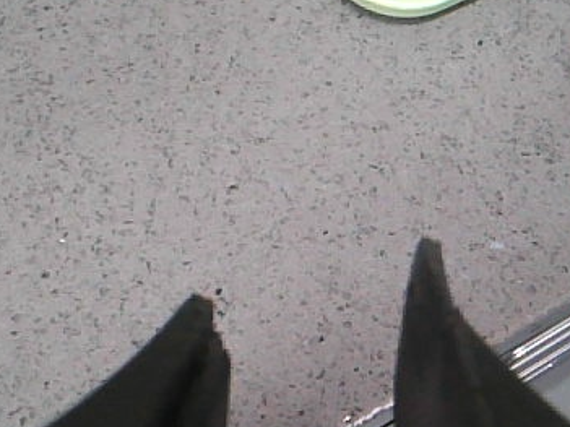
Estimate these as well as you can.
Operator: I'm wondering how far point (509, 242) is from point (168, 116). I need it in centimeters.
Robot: About 14.0 cm, straight-line.
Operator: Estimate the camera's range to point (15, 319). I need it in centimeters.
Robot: Its depth is about 27.9 cm.
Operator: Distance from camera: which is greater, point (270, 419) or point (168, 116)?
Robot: My answer is point (168, 116).
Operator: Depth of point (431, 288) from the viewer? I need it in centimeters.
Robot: That's 12.0 cm.
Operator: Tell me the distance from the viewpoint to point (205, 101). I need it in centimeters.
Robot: 31.8 cm, roughly.
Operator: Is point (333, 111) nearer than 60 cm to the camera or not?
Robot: yes
